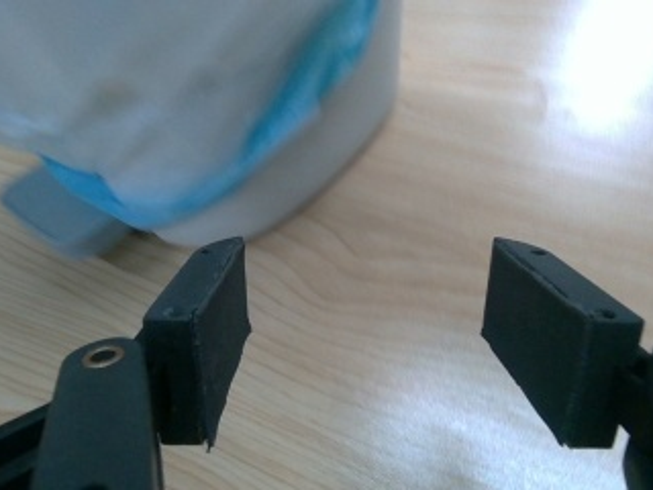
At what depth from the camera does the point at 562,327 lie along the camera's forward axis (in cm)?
7.3

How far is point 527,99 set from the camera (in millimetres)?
244

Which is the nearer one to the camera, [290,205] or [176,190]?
[176,190]

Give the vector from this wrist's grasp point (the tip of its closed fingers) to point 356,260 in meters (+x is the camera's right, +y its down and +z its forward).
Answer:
(0.004, 0.000, 0.080)

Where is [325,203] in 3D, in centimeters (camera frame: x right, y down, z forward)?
(0.0, -2.0, 21.5)

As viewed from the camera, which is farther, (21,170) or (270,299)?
(21,170)

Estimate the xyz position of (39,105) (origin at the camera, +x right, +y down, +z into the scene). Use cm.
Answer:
(-8.4, -4.1, 12.9)

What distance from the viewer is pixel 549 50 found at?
10.67 inches

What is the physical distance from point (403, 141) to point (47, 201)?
6.76 inches

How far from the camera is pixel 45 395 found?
0.561 ft

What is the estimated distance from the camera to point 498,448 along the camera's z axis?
14.0 centimetres

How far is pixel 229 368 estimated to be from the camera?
84 millimetres

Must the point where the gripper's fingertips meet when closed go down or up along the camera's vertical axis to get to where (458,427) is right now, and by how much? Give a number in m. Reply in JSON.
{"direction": "down", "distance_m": 0.054}

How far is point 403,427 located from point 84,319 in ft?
0.458

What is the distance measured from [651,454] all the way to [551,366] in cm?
1.8

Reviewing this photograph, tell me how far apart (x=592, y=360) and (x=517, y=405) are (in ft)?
0.295

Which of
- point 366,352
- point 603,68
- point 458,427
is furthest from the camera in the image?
point 603,68

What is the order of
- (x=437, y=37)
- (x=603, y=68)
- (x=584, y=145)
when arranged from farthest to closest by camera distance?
(x=437, y=37) → (x=603, y=68) → (x=584, y=145)

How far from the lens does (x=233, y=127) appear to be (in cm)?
14.9

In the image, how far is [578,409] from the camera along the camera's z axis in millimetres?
71

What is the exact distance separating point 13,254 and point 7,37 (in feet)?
0.499

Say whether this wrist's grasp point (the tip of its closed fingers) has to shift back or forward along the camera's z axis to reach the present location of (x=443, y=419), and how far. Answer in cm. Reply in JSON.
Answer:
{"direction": "forward", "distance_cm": 3.5}

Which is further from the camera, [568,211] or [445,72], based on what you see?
[445,72]

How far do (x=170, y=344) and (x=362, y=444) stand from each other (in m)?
0.100

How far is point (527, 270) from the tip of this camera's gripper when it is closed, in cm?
4.1

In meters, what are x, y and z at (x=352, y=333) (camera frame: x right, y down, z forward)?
(0.010, 0.034, 0.171)

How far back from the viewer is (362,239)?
19.8 cm
